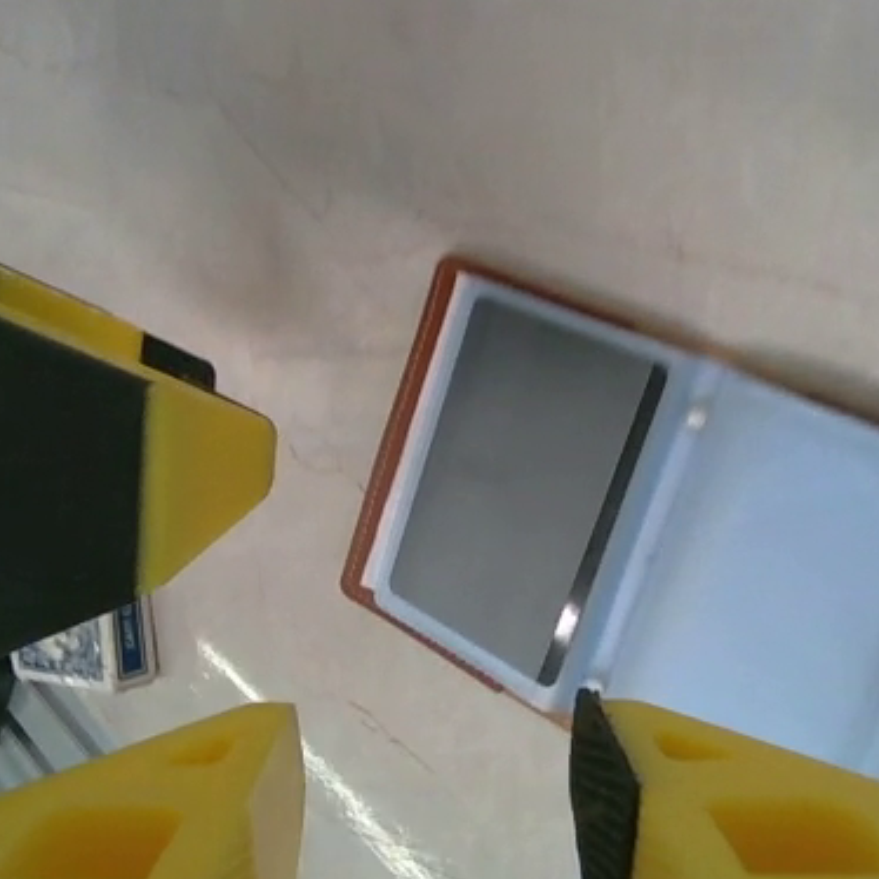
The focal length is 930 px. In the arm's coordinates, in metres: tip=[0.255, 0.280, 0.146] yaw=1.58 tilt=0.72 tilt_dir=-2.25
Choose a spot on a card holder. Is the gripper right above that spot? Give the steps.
Card holder: pixel (612, 508)
Going straight down, the gripper lands at: (766, 548)
Offset right in the image ~ -0.035 m
Offset up in the image ~ 0.006 m
Image right, in the arm's axes = (cos(yaw), sin(yaw)) = (cos(1.58), sin(1.58)) = (-0.009, 1.000)
Image up, in the arm's axes = (-sin(yaw), cos(yaw)) = (-1.000, -0.009)
Move = offset right * image right + offset up * image up = -0.035 * (-0.009, 1.000) + 0.006 * (-1.000, -0.009) = (-0.006, -0.035) m
New position = tip + move = (0.255, 0.280) + (-0.006, -0.035) = (0.249, 0.245) m
Length of the move = sqrt((-0.006)**2 + (-0.035)**2) = 0.036 m
Lined up (within 0.02 m)? 0.036 >= 0.02, so no
